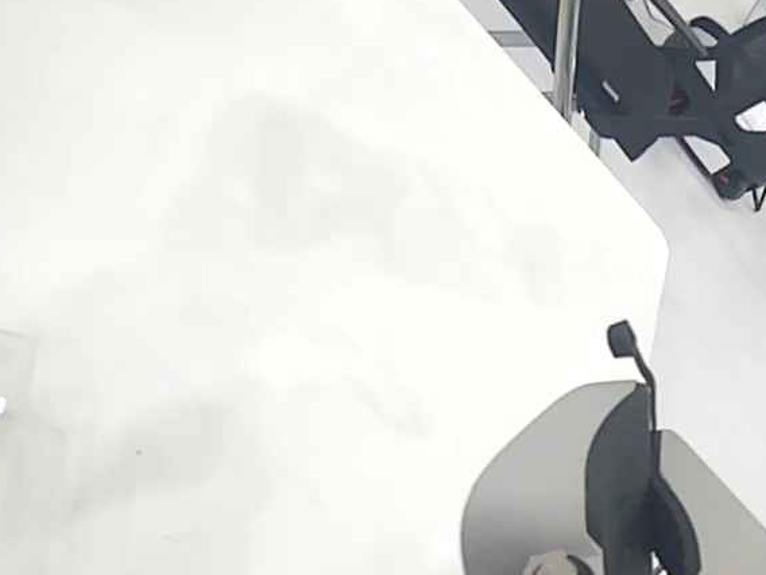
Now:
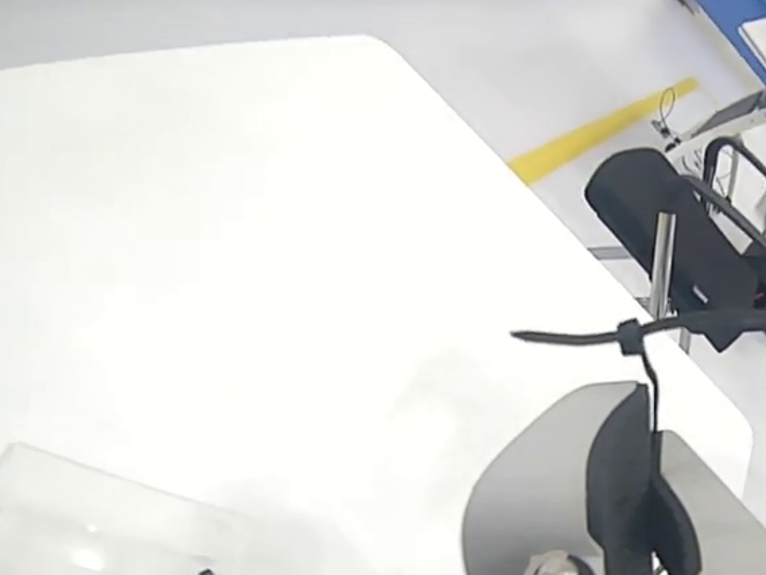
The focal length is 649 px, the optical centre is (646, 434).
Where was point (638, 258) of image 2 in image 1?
[539, 44]
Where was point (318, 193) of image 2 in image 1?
out of view
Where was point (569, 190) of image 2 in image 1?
out of view
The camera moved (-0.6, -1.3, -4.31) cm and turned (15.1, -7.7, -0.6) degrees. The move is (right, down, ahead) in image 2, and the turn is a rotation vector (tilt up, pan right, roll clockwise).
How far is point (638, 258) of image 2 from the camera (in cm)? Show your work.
In image 1: (539, 44)
Lens distortion: too large to triangulate
Depth: about 126.5 cm
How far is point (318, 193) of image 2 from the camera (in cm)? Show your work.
In image 1: out of view, so can't triangulate
Depth: about 46.4 cm
